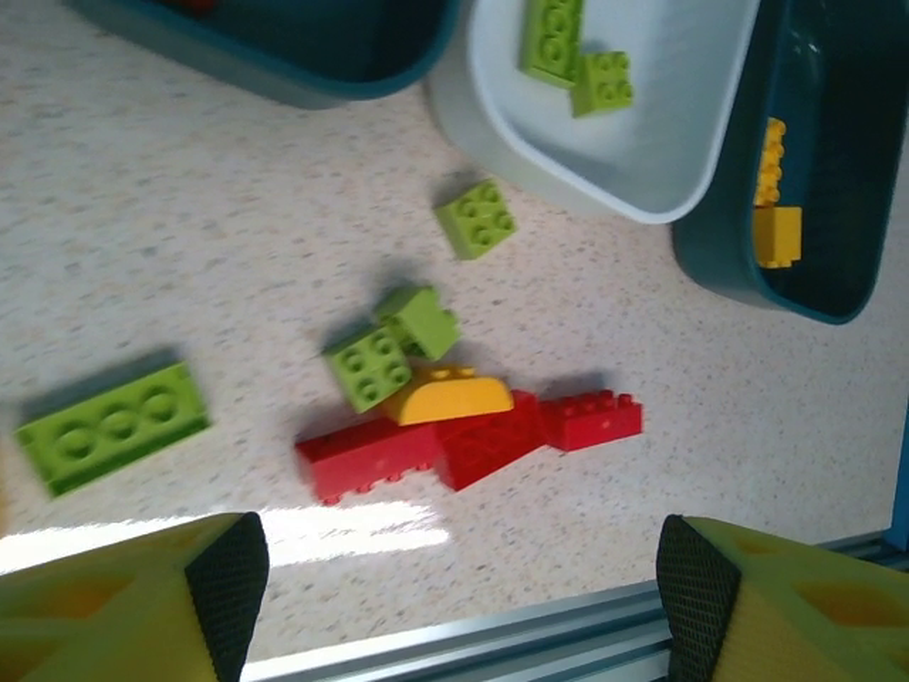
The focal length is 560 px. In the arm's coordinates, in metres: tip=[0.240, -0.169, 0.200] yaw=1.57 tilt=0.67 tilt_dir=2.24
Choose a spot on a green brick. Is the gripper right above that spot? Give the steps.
Green brick: pixel (90, 439)
Where the gripper would land: (247, 387)
Offset right in the picture ≈ -0.062 m
Offset up in the picture ≈ -0.015 m
Picture right, in the arm's axes = (cos(yaw), sin(yaw)) = (cos(1.57), sin(1.57)) = (0.001, 1.000)
Picture up, in the arm's axes = (-sin(yaw), cos(yaw)) = (-1.000, 0.001)
Move = offset right × picture right + offset up × picture up = -0.062 × (0.001, 1.000) + (-0.015) × (-1.000, 0.001) = (0.015, -0.062) m
Goal = tip + move = (0.240, -0.169) + (0.015, -0.062) = (0.255, -0.231) m
Length of the move = √(0.015² + (-0.062)²) = 0.064 m
Lined up (within 0.02 m)? 0.064 ≥ 0.02, so no
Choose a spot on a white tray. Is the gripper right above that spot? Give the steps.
White tray: pixel (642, 162)
Where the gripper would land: (247, 387)
Offset right in the picture ≈ 0.226 m
Offset up in the picture ≈ 0.123 m
Picture right, in the arm's axes = (cos(yaw), sin(yaw)) = (cos(1.57), sin(1.57)) = (0.001, 1.000)
Picture up, in the arm's axes = (-sin(yaw), cos(yaw)) = (-1.000, 0.001)
Move = offset right × picture right + offset up × picture up = 0.226 × (0.001, 1.000) + 0.123 × (-1.000, 0.001) = (-0.123, 0.226) m
Goal = tip + move = (0.240, -0.169) + (-0.123, 0.226) = (0.117, 0.057) m
Length of the move = √((-0.123)² + 0.226²) = 0.257 m
Lined up (within 0.02 m)? 0.257 ≥ 0.02, so no
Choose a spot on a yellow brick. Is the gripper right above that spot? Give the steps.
Yellow brick: pixel (777, 223)
Where the gripper would land: (247, 387)
Offset right in the picture ≈ 0.353 m
Offset up in the picture ≈ 0.094 m
Picture right, in the arm's axes = (cos(yaw), sin(yaw)) = (cos(1.57), sin(1.57)) = (0.001, 1.000)
Picture up, in the arm's axes = (-sin(yaw), cos(yaw)) = (-1.000, 0.001)
Move = offset right × picture right + offset up × picture up = 0.353 × (0.001, 1.000) + 0.094 × (-1.000, 0.001) = (-0.094, 0.353) m
Goal = tip + move = (0.240, -0.169) + (-0.094, 0.353) = (0.146, 0.184) m
Length of the move = √((-0.094)² + 0.353²) = 0.365 m
Lined up (within 0.02 m)? 0.365 ≥ 0.02, so no
